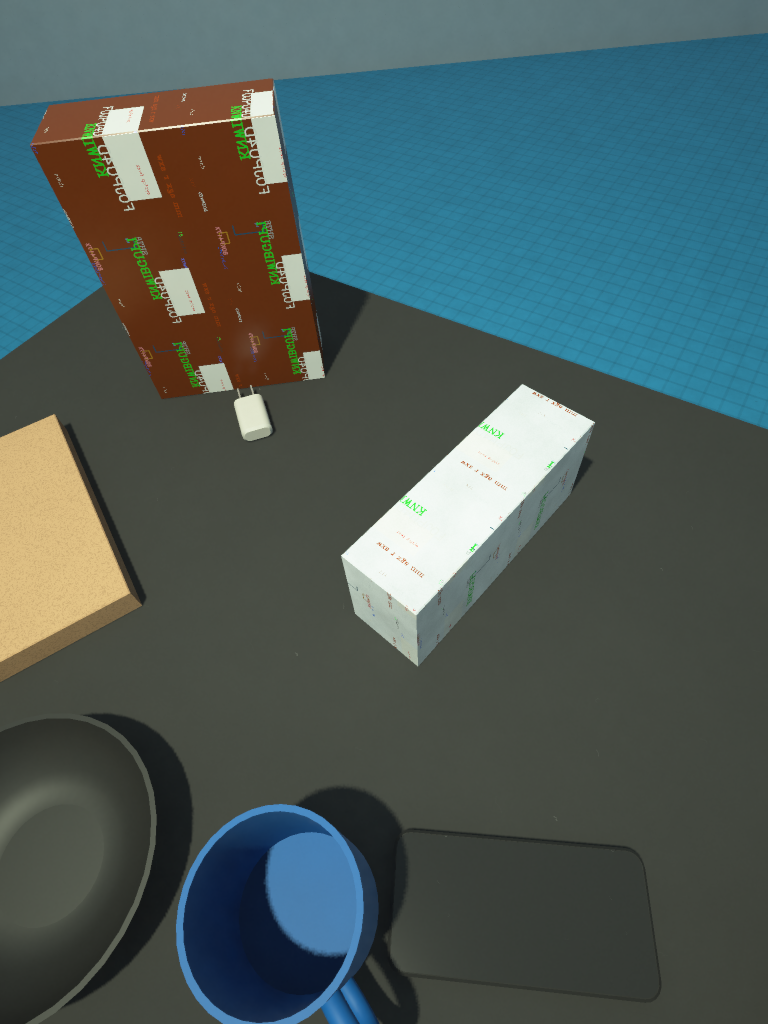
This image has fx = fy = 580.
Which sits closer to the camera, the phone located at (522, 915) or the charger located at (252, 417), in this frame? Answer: phone
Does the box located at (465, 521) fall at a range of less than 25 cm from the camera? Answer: Nope.
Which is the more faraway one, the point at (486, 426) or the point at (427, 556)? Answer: point at (486, 426)
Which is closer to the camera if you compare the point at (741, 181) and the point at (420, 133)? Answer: point at (741, 181)
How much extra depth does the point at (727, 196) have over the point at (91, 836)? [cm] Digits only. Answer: 150.0
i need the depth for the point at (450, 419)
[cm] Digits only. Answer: 53.3
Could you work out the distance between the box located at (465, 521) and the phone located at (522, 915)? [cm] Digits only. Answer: 22.0
